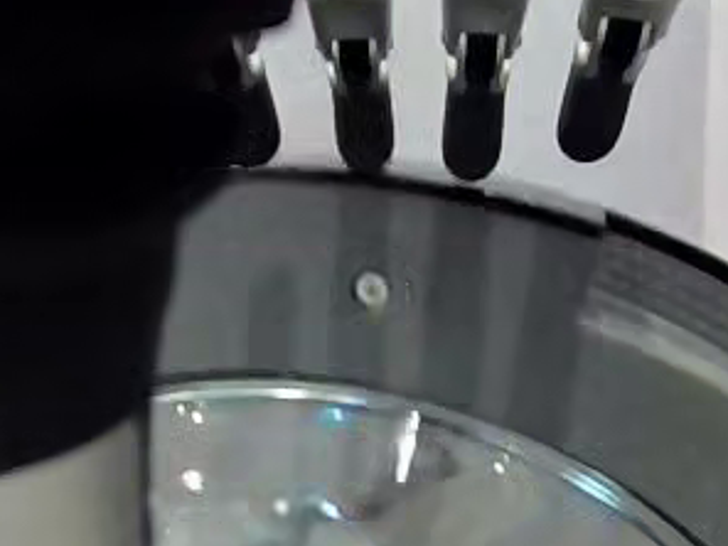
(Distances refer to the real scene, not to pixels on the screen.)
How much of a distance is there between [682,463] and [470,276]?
0.046 metres

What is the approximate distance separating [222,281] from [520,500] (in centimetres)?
6.3

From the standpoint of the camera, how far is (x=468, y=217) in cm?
12.1

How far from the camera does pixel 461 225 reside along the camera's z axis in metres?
0.121

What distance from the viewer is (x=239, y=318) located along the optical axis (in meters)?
0.131

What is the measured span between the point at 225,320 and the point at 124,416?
6.2 centimetres

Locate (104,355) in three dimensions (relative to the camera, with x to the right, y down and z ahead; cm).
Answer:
(-2.0, 0.7, 6.4)

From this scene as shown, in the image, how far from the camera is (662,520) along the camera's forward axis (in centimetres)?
12.2

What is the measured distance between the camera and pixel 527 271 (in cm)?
12.1

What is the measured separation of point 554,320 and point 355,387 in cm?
3.6

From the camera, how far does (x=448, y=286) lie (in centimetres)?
12.4

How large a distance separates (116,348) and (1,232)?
0.013m

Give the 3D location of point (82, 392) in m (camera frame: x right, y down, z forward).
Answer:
(-0.022, 0.010, 0.065)

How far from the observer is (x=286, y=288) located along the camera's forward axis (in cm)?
12.8

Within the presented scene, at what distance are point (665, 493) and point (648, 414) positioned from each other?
1.4 centimetres

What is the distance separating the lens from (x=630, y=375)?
11.9cm

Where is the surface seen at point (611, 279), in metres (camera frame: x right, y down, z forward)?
(0.039, 0.001, 0.118)

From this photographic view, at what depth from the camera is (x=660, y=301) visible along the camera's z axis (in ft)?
0.382
